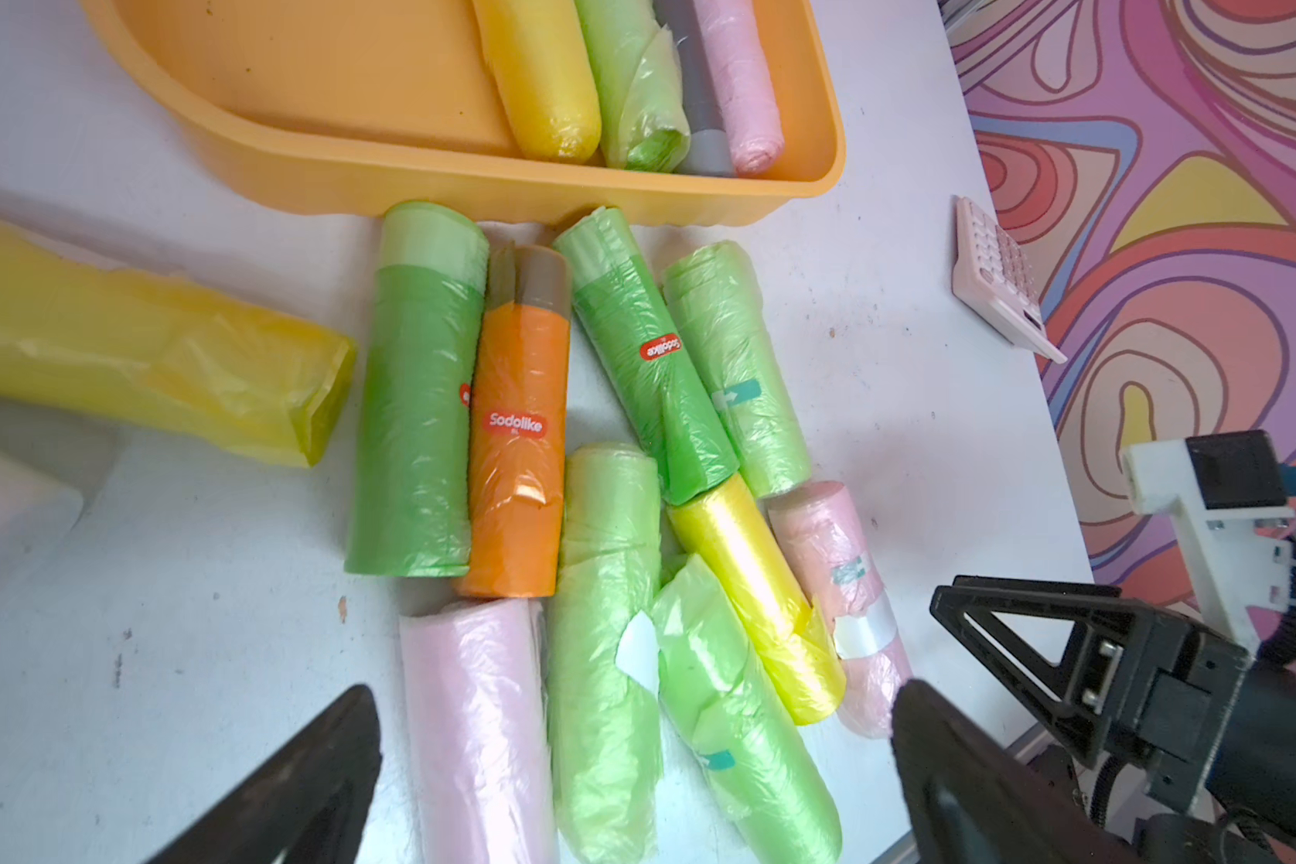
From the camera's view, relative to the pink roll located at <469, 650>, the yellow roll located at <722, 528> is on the right.
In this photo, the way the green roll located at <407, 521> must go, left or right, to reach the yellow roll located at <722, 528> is right.
